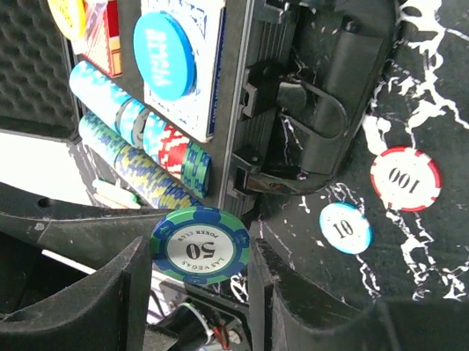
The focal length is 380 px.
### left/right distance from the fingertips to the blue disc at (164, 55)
2 centimetres left

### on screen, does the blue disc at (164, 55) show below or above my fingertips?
above

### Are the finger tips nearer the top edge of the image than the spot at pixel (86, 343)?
yes

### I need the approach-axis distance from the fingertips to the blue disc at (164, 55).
12 centimetres

